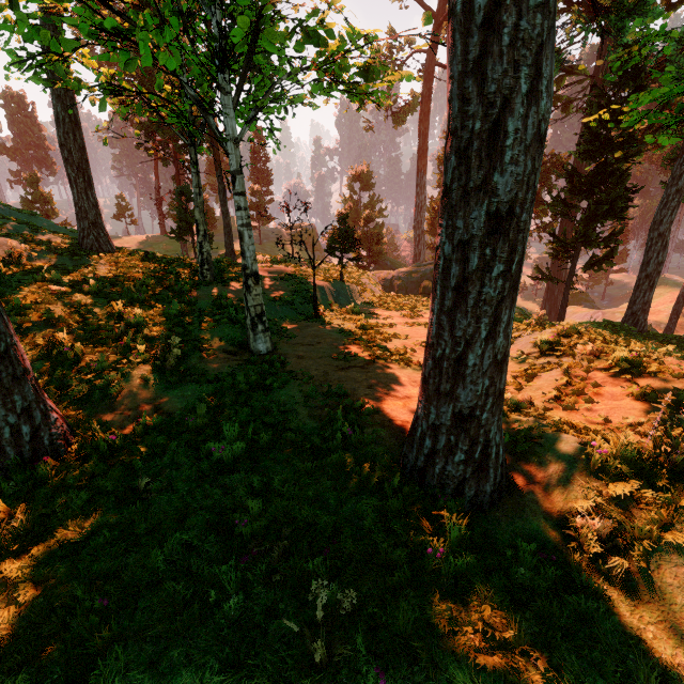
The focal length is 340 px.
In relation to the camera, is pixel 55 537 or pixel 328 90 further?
pixel 328 90

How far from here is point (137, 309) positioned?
9820 mm

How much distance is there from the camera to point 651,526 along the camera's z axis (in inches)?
136

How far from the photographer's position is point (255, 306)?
883cm

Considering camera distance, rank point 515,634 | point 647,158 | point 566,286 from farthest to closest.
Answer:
point 647,158 → point 566,286 → point 515,634

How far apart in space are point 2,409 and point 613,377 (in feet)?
34.5

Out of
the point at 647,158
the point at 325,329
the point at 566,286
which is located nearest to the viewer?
the point at 325,329

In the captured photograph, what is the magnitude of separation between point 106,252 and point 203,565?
52.5ft

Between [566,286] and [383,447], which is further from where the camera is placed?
[566,286]

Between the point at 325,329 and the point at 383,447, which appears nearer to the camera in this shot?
the point at 383,447

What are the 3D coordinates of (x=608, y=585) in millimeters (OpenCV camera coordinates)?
(2584, 2356, 3314)

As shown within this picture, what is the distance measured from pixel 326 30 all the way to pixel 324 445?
7.36 m

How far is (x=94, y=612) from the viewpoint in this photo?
10.2 feet

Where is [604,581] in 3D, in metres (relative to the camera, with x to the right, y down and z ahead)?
(2.49, 2.27, 3.24)

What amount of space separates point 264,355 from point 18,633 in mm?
6537

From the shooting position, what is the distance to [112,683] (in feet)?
8.90

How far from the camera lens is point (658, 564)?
3283 mm

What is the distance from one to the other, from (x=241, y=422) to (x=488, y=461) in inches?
161

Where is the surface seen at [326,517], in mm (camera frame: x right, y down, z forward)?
(-184, 2086, 4059)

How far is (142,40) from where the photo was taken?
5.01 meters

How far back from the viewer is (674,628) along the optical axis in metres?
2.94

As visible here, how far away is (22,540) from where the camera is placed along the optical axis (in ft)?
12.6

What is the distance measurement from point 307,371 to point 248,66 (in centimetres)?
638
